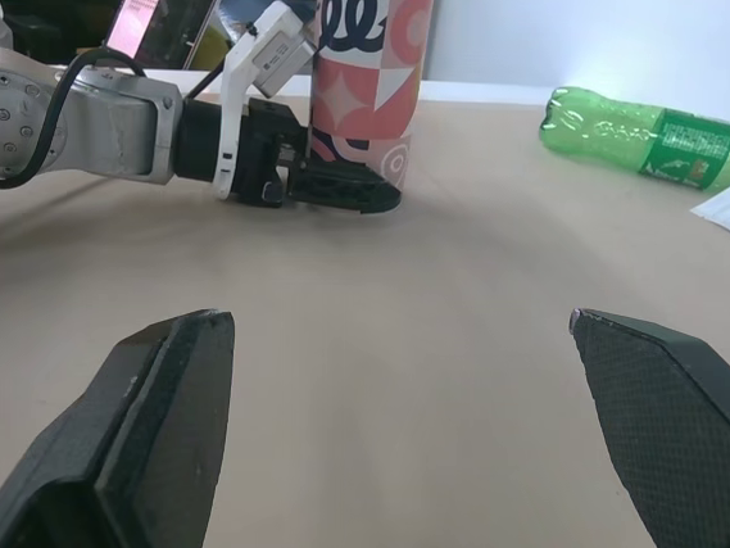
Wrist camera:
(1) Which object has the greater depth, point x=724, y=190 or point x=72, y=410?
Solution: point x=724, y=190
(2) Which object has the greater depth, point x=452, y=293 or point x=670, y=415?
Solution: point x=452, y=293
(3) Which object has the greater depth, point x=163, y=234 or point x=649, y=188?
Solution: point x=649, y=188
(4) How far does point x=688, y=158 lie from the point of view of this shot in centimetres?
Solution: 46.6 cm
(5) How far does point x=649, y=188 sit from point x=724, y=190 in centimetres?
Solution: 6.0 cm
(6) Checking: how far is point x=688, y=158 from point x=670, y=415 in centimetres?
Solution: 48.7 cm
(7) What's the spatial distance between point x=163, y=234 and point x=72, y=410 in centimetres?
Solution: 27.3 cm
